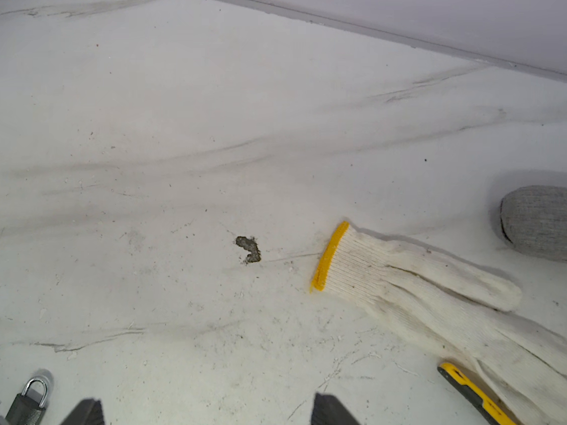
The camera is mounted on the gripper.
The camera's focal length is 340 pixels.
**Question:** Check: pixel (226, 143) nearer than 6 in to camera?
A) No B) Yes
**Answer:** A)

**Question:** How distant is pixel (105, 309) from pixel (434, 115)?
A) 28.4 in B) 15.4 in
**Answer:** B)

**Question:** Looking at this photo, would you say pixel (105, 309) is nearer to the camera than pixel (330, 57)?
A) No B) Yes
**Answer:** B)

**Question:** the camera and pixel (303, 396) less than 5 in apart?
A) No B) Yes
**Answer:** A)

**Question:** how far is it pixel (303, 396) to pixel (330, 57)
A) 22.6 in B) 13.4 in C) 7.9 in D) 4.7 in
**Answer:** B)

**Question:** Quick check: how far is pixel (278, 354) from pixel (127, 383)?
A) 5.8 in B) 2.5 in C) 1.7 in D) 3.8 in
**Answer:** A)

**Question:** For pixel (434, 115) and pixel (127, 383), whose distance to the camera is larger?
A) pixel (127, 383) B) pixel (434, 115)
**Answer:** B)

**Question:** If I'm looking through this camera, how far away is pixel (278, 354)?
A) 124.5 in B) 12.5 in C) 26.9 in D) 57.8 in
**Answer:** B)

